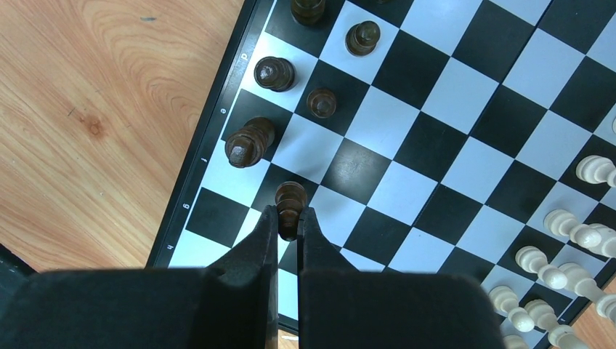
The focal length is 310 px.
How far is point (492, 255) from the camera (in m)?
0.20
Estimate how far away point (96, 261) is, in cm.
22.2
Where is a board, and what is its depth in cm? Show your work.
Pixel: (433, 170)
Edge pixels: (184, 161), (578, 161)
Size in the image = 578 - 184 = 394 px
True size ≈ 23.1 cm
Distance from the camera = focal length × true size / size in the image = 310 × 23.1 / 394 = 18.2 cm
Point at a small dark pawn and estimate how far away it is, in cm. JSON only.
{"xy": [362, 35], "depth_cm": 13.9}
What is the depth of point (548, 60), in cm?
16.6
